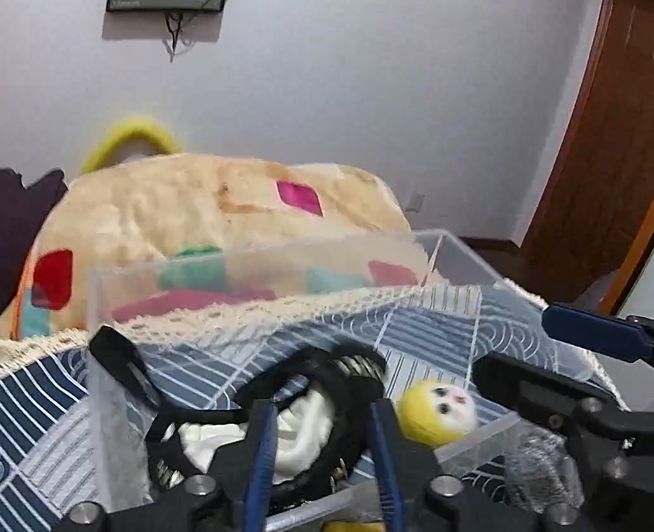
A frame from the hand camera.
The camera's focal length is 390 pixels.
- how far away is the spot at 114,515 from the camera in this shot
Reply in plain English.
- Around 65 millimeters.
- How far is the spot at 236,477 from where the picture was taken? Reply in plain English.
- The camera is 82 millimeters from the spot at 236,477.
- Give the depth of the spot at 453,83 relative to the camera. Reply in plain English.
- Approximately 1603 millimeters.
